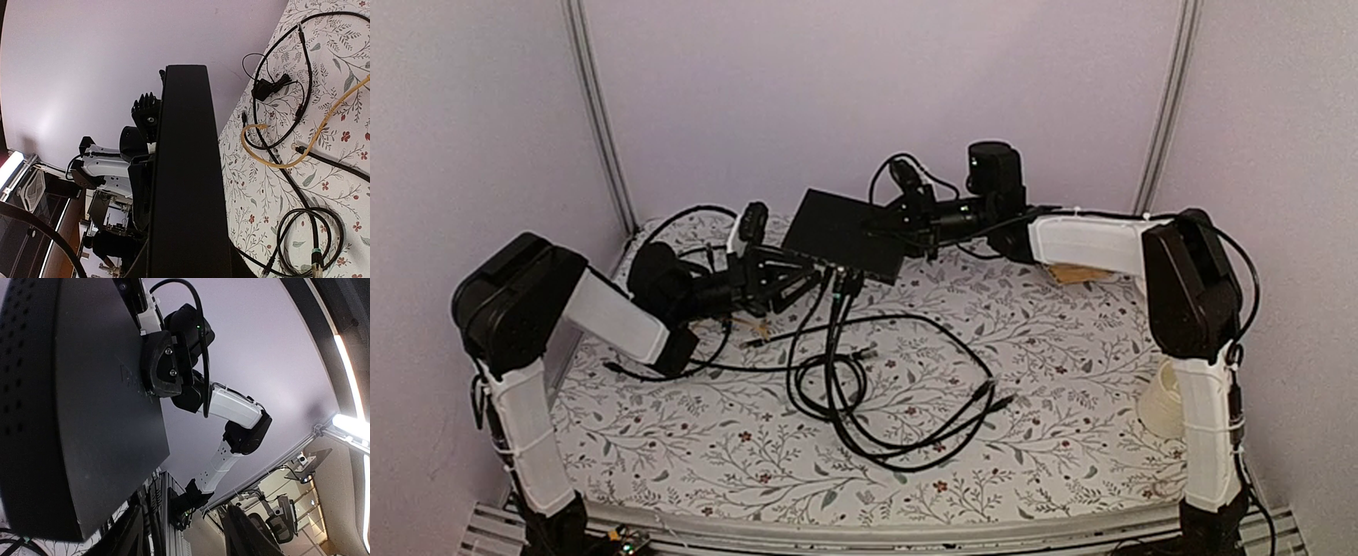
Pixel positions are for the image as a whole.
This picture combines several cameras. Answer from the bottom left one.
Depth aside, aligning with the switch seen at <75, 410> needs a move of 2 cm left and 7 cm up.
